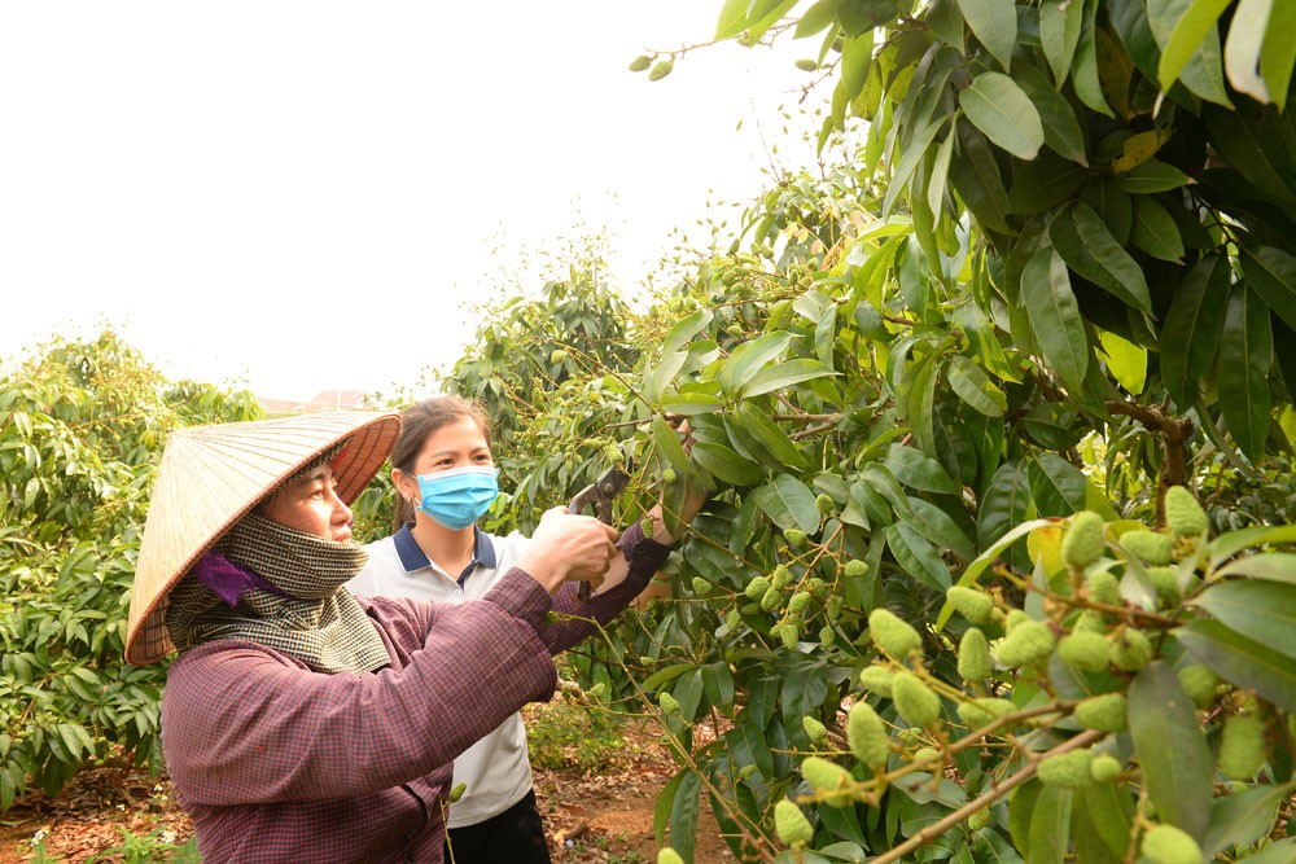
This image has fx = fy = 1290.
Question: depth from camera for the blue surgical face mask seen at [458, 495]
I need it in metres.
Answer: ~2.22 m

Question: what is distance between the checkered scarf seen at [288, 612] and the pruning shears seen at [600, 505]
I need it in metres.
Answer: ~0.40 m

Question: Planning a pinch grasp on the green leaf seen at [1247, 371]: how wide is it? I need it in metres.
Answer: ~0.04 m

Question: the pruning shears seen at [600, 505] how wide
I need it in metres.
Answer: ~0.05 m

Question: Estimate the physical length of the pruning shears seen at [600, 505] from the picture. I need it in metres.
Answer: ~0.17 m

